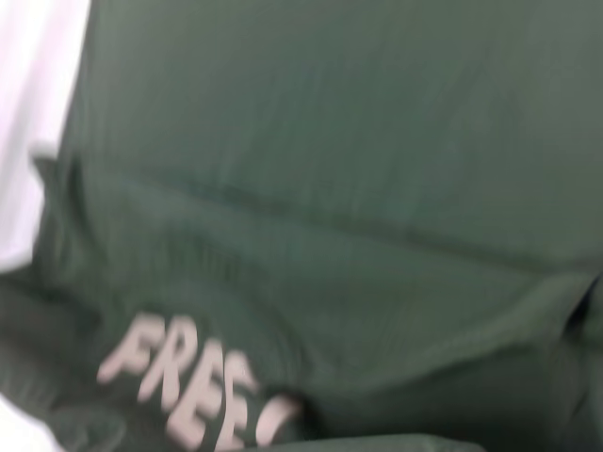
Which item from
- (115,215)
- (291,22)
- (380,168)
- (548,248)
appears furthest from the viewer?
(115,215)

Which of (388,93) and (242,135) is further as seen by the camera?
(242,135)

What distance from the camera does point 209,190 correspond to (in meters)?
0.377

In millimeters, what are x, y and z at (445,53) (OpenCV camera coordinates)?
(68, -86, 284)

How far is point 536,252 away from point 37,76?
54.8cm

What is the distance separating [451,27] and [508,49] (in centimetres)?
3.4

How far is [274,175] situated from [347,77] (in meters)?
0.071

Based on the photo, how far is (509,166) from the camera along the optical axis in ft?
0.828

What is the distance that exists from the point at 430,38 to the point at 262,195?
13.0 cm

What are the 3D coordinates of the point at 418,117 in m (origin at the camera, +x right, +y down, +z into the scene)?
(0.056, -0.055, 0.287)

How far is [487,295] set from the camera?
0.844ft

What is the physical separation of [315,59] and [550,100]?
0.144 meters

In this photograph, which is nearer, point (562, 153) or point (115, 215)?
point (562, 153)

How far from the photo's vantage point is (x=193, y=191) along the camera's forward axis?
15.26 inches

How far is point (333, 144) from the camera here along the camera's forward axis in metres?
0.320

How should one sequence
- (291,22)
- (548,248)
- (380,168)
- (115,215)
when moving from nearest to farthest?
(548,248) < (380,168) < (291,22) < (115,215)

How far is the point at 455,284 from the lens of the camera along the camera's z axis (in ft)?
0.864

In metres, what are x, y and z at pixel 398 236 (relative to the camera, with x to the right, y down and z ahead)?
(0.045, 0.005, 0.283)

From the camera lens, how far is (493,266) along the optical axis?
0.253 metres

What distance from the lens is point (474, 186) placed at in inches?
10.28

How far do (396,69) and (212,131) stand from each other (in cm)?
14.1

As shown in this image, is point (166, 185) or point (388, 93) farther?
point (166, 185)

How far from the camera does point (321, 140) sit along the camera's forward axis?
12.81 inches
